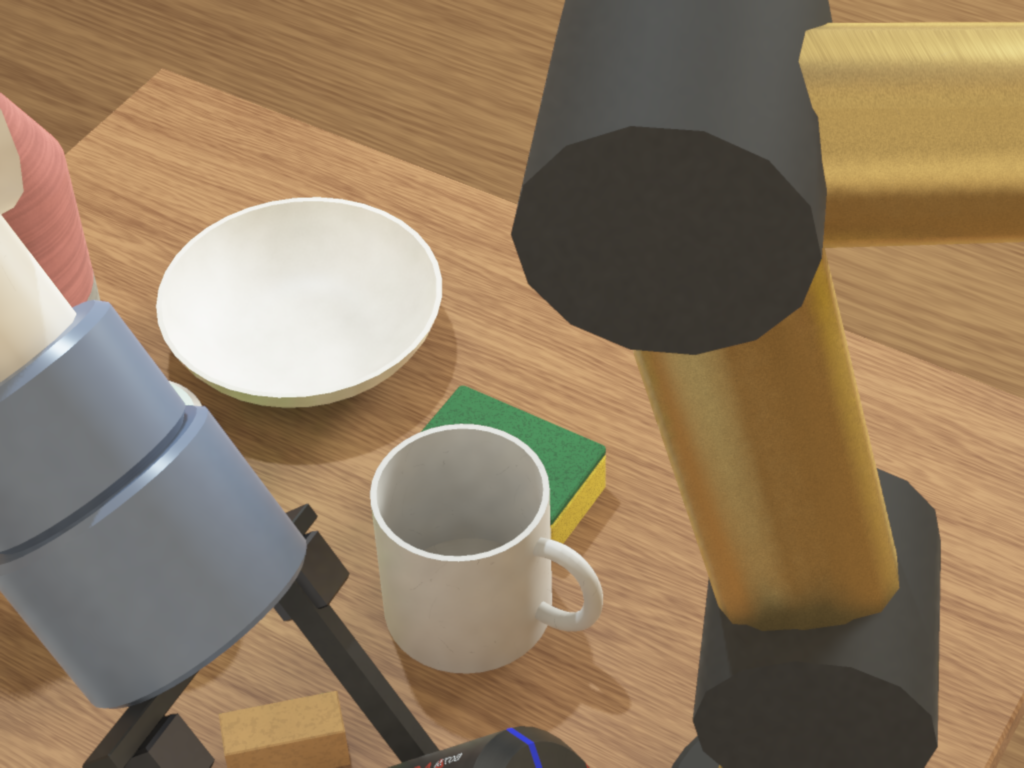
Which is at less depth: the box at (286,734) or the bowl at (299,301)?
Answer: the box
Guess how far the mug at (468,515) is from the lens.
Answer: around 1126 mm
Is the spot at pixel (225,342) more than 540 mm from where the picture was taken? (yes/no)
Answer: yes
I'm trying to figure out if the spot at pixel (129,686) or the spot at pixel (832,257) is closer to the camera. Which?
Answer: the spot at pixel (129,686)
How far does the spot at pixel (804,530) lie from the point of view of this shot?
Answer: around 773 mm
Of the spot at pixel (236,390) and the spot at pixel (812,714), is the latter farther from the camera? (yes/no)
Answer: no
